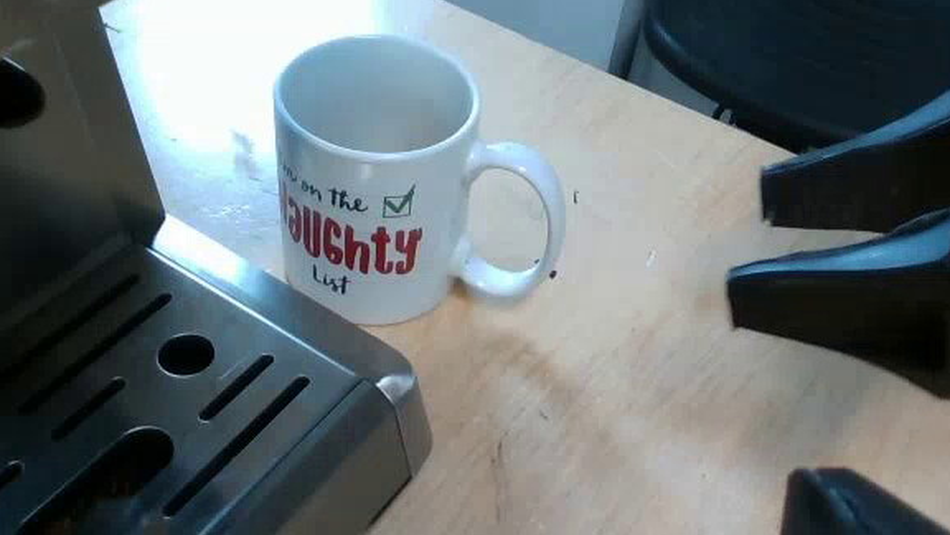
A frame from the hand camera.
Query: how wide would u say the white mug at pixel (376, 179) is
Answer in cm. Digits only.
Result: 10.8
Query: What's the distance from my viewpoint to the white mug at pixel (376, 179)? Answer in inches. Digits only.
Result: 14.5
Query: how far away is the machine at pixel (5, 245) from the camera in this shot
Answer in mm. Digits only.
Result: 328
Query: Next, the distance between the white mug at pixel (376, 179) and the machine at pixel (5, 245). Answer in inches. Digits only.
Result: 5.0
